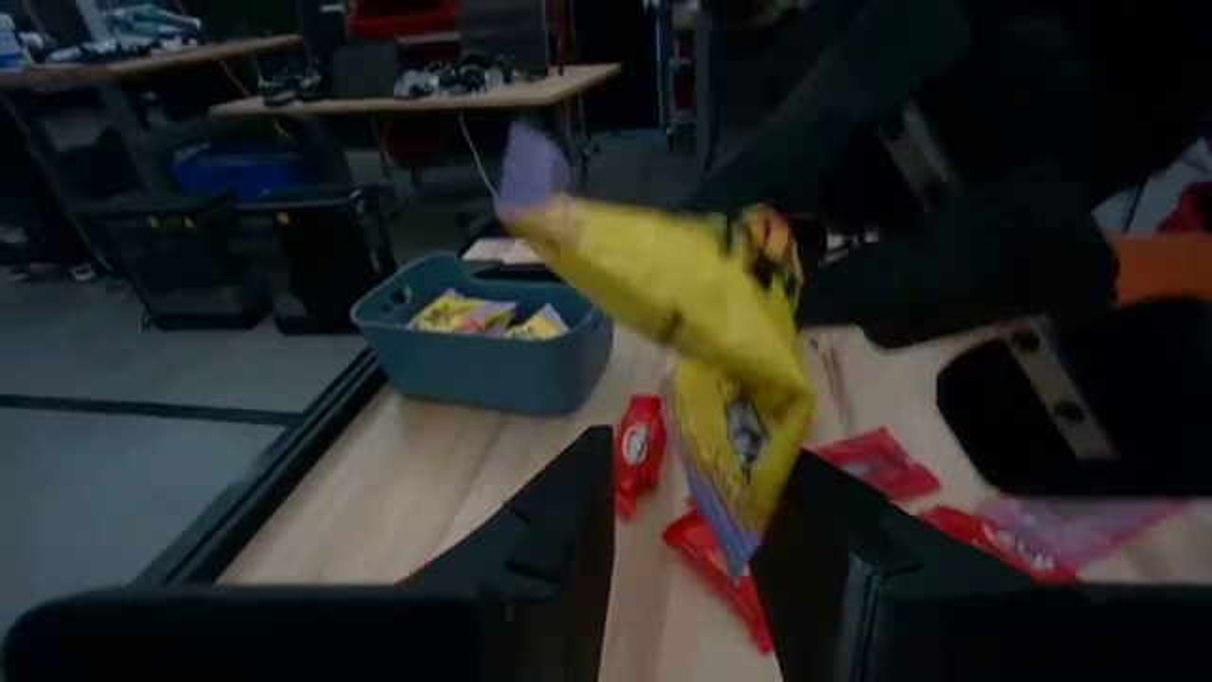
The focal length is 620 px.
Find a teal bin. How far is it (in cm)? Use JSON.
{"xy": [497, 360], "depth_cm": 45.7}
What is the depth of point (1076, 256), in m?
0.11
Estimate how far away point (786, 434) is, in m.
0.08
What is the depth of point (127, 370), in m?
2.31
